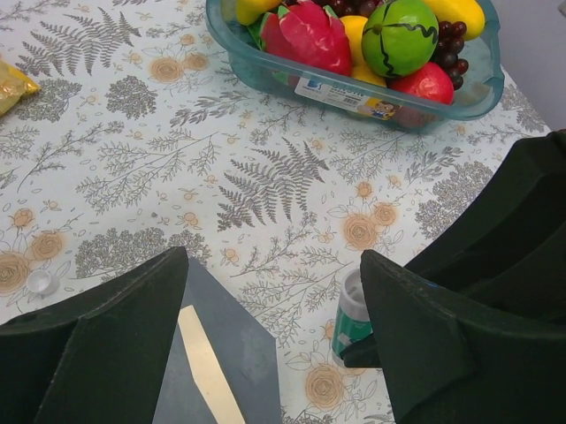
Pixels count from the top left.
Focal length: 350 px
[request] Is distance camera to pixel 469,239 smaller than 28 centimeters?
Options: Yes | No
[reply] Yes
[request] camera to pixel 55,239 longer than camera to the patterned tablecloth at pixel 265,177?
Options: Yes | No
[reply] No
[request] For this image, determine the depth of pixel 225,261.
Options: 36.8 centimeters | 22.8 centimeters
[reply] 36.8 centimeters
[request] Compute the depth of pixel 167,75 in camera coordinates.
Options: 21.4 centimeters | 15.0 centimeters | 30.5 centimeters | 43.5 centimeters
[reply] 43.5 centimeters
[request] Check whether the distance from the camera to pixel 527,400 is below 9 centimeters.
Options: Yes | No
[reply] Yes
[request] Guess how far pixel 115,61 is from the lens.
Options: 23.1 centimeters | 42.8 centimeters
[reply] 42.8 centimeters
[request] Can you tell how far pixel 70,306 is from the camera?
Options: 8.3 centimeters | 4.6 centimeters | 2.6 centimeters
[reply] 8.3 centimeters
